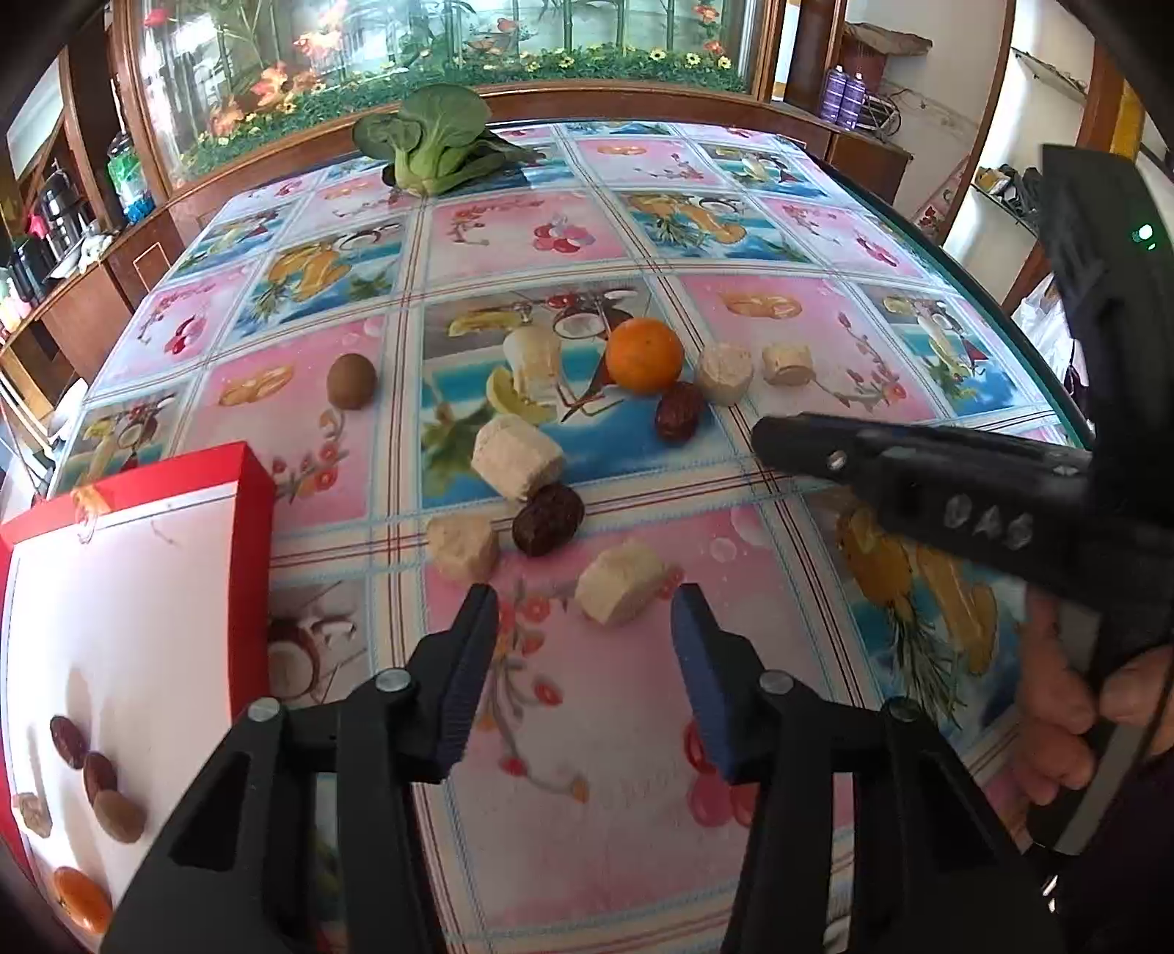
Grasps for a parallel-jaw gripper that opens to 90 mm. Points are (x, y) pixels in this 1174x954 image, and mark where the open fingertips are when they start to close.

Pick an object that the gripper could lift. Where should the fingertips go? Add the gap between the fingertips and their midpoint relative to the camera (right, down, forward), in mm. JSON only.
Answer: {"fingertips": [[578, 547], [659, 638]], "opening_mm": 39, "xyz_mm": [11, 33, 138]}

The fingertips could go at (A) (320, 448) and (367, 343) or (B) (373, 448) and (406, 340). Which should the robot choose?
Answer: A

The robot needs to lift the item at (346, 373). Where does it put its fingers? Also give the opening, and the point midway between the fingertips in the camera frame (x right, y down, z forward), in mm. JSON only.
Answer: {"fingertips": [[310, 415], [399, 365]], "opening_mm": 47, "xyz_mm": [-103, -42, 182]}

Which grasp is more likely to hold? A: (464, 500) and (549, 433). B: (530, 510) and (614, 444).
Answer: A

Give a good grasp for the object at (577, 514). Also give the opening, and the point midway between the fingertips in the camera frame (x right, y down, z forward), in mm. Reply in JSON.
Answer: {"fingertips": [[467, 444], [619, 495]], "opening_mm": 60, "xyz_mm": [-15, -5, 161]}

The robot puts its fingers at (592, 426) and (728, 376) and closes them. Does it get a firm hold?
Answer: No

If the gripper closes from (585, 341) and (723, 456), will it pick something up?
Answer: Yes

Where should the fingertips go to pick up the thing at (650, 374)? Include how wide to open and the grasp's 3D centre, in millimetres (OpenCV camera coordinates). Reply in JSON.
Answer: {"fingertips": [[608, 429], [687, 336]], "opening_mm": 70, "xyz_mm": [30, -45, 186]}

